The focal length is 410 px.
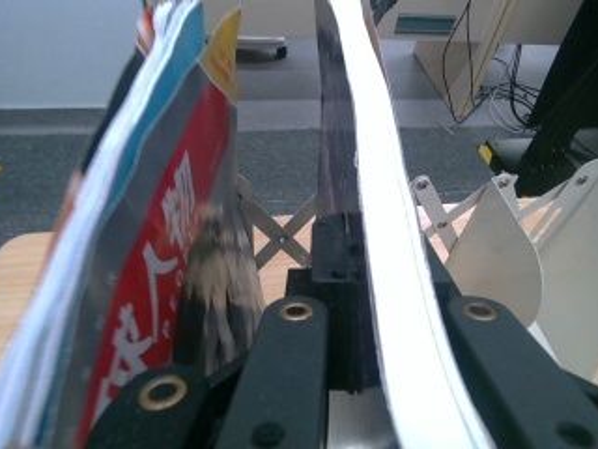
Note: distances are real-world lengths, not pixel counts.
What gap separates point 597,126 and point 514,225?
1482mm

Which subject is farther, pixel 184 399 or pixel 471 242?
pixel 471 242

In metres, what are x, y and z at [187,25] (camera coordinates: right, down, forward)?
(-0.042, -0.076, 0.156)

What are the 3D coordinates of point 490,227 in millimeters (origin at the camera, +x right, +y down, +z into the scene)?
(148, 2, 305)

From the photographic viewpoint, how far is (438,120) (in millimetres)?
1710

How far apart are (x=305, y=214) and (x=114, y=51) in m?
1.321

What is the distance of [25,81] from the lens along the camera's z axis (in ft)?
4.560

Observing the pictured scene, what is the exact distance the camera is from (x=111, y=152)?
102 mm

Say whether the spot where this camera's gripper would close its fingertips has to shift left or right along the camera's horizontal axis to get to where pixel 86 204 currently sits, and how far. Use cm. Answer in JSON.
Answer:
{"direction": "left", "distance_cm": 6.1}

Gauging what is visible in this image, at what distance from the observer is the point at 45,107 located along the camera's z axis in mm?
1467

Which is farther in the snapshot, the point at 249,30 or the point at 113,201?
the point at 249,30

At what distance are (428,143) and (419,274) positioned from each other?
165.3 centimetres

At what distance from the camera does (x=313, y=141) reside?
5.116 ft

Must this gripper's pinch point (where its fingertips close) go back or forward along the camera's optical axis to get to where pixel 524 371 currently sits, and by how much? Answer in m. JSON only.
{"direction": "back", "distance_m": 0.057}

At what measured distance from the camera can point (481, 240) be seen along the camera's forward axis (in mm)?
318

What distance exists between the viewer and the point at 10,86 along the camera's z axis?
139.9cm

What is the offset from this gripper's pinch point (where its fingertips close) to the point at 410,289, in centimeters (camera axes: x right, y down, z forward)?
(0.2, 0.3, -4.9)

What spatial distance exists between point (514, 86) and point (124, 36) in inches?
62.85

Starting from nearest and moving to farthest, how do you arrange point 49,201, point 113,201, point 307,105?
point 113,201
point 49,201
point 307,105

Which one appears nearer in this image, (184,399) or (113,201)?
(184,399)

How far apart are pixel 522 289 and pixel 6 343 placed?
412 mm

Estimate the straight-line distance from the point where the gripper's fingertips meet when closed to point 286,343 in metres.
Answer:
0.052

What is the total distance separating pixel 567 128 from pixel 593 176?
4.372 ft

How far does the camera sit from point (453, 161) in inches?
60.65

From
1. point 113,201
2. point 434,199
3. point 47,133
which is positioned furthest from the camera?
point 47,133

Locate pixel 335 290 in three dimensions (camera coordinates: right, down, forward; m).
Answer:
(0.007, 0.013, 0.080)

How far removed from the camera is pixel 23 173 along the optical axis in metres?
1.361
